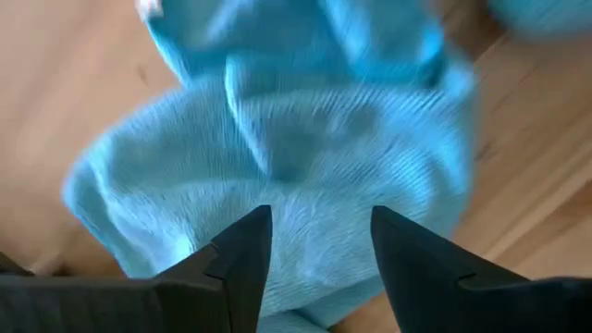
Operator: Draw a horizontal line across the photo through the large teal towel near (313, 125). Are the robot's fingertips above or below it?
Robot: Below.
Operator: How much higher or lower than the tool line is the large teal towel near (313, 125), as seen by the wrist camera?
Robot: 29 millimeters up.
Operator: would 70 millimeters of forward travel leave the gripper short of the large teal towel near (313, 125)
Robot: No.
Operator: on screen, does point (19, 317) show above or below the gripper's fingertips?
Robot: Below.
